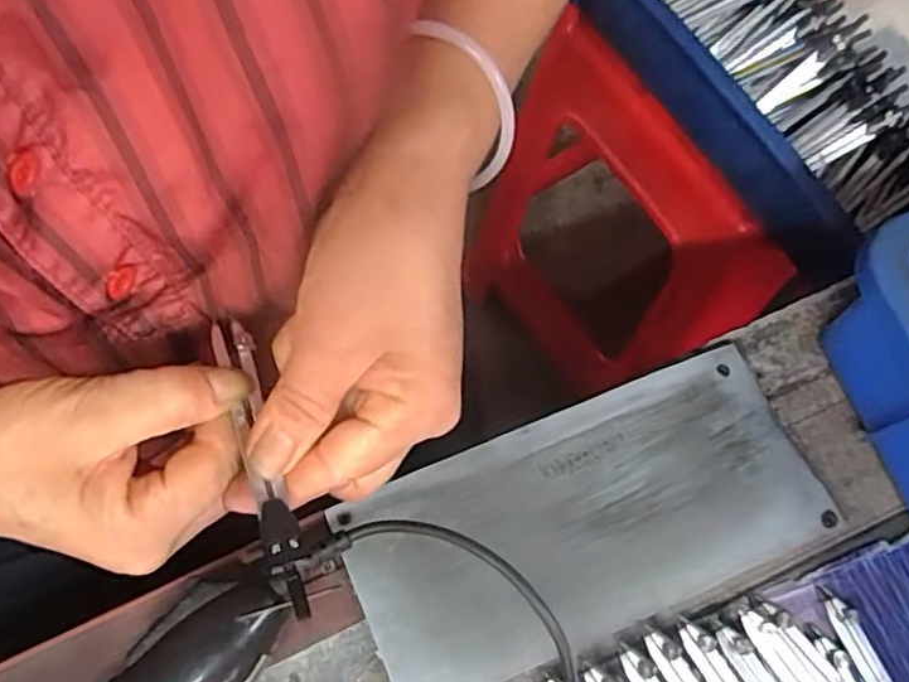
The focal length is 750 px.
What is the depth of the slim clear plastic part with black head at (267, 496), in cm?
26.7
